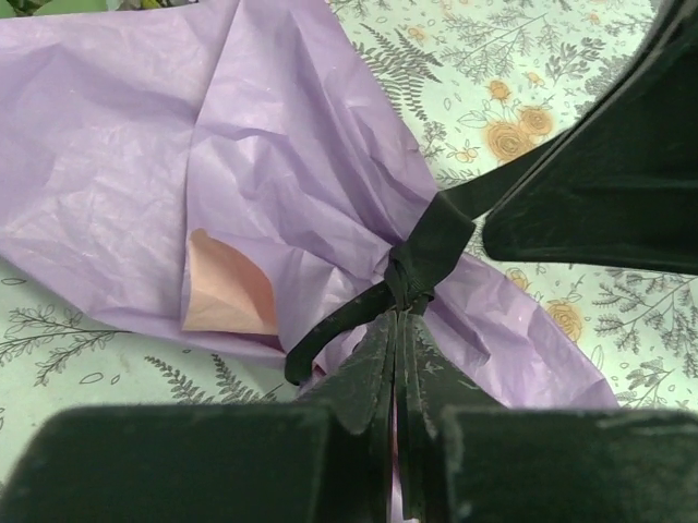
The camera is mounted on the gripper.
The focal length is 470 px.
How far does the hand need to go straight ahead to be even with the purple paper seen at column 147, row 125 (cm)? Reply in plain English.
10.9 cm ahead.
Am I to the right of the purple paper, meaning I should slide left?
yep
